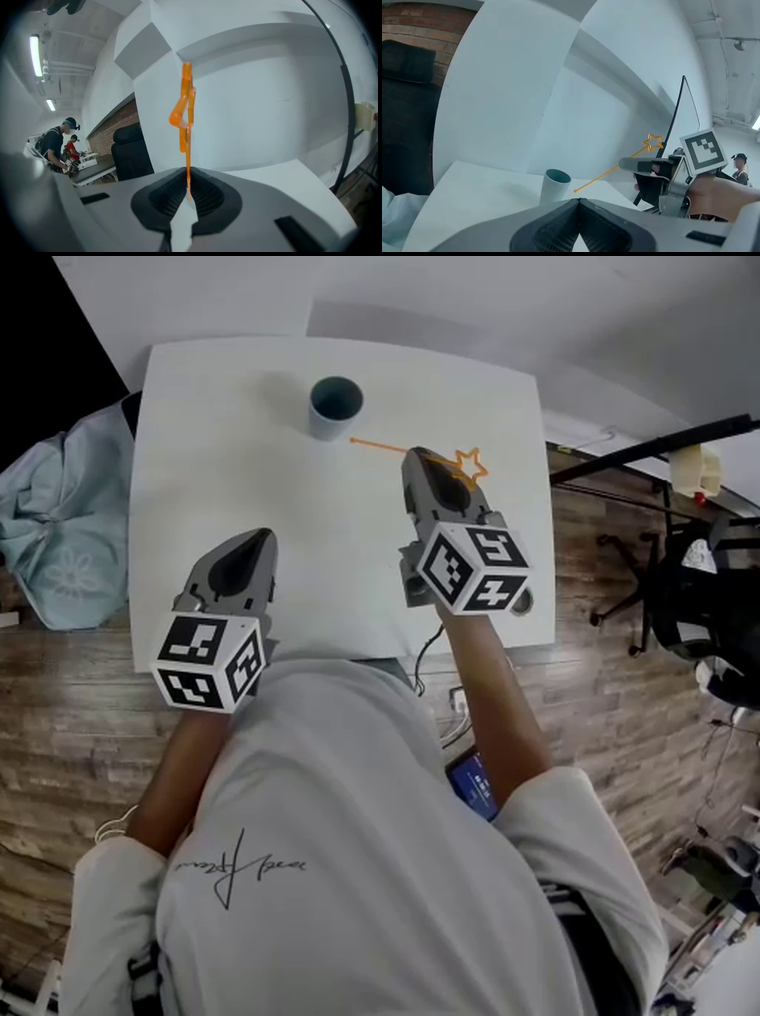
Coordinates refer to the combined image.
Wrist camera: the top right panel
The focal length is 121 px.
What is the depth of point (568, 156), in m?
0.788
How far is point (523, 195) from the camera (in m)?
0.361
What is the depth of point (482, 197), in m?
0.270
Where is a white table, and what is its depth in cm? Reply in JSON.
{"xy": [471, 187], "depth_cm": 27.9}
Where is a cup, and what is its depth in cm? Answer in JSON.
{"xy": [556, 184], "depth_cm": 30.4}
